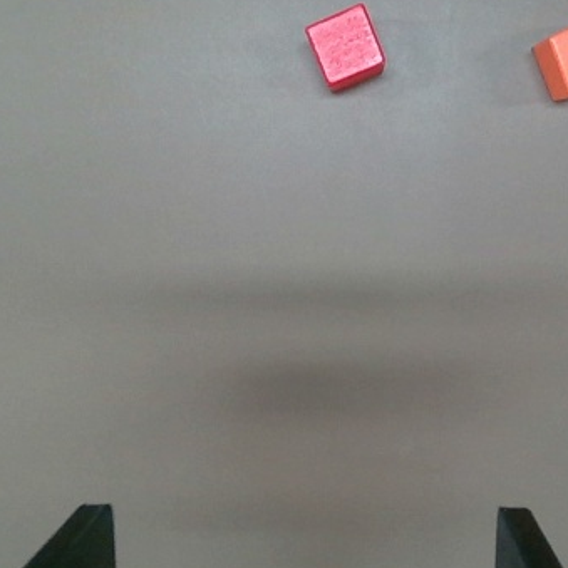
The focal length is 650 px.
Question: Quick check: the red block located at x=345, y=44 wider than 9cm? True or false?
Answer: false

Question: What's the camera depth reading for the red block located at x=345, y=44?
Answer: approx. 50.5cm

